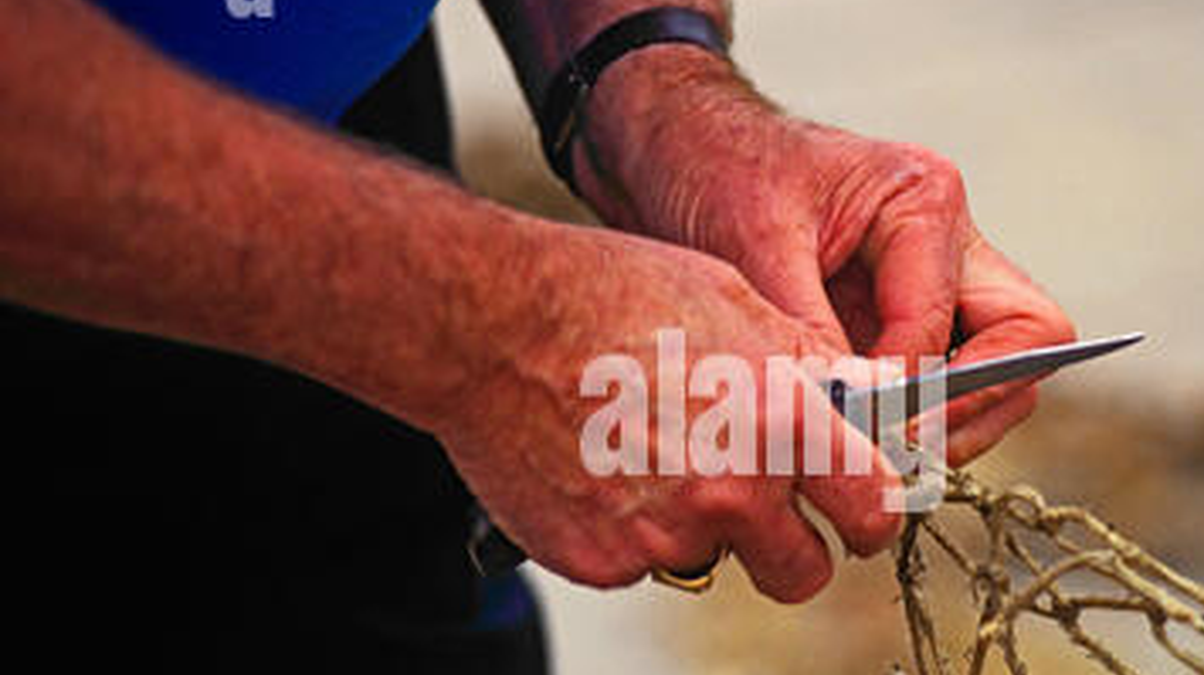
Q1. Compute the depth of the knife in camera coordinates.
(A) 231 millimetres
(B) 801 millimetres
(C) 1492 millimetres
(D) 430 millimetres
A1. B

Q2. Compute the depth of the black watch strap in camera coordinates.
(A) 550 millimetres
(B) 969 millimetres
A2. B

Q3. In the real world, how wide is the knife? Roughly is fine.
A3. 17 millimetres.

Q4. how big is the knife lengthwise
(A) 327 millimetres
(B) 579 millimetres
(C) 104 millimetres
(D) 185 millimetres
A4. D

